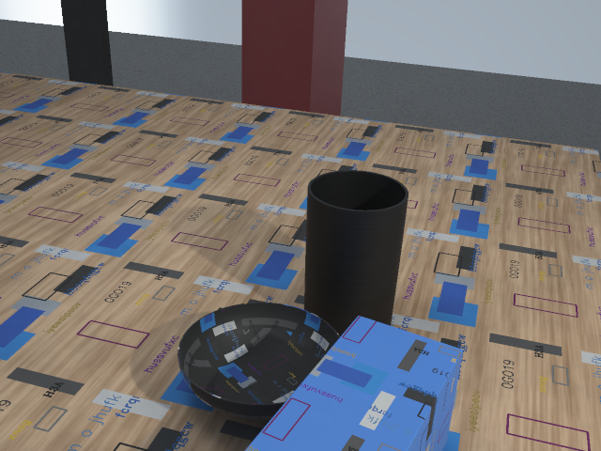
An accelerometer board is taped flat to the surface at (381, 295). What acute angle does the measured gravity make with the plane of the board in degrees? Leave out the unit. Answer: 1
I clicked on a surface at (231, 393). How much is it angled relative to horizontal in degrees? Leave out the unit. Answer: 0
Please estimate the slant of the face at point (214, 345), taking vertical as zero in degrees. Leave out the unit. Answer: 44
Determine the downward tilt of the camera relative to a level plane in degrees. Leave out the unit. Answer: 27
